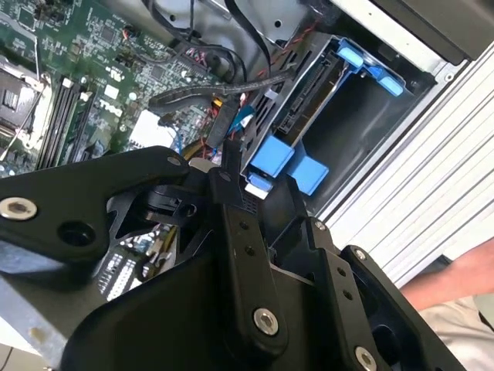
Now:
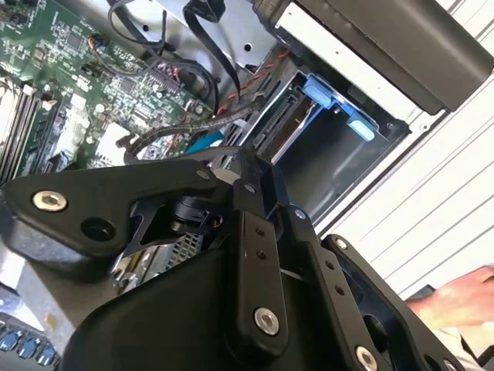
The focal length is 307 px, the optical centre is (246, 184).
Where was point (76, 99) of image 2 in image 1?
[110, 89]
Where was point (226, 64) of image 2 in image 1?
[258, 40]
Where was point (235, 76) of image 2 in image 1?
[266, 51]
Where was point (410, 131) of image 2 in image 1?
[435, 82]
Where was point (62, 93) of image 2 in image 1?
[97, 85]
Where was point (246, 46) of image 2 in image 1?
[276, 23]
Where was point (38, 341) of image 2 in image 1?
hidden
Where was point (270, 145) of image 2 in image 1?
[307, 108]
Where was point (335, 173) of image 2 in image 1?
[363, 133]
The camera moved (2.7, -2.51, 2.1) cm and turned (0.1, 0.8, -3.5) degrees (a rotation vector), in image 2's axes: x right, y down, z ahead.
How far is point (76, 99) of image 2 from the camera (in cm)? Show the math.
Same point in image 1: (110, 89)
Lens distortion: small
With the camera's turn undone = (110, 89) rotated by (-0.1, -0.8, 3.5) degrees = (111, 81)
Shift in x = 111 - 76 = 35 px
Pixels from centre = 111 - 246 = -135 px
Depth = (focal length · move right - pixels from centre · move ahead) / shift = (307 · 2.7 - (-135) · 2.1) / 35 = (828.9 - (-283.5)) / 35 = 1112.4 / 35 = 31.8 cm
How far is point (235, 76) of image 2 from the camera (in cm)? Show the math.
Same point in image 1: (266, 51)
Lens distortion: small
With the camera's turn undone = (266, 51) rotated by (-0.1, -0.8, 3.5) degrees = (270, 53)
Shift in x = 270 - 235 = 35 px
Pixels from centre = 270 - 246 = 24 px
Depth = (focal length · move right - pixels from centre · move ahead) / shift = (307 · 2.7 - 24 · 2.1) / 35 = (828.9 - 50.4) / 35 = 778.5 / 35 = 22.2 cm
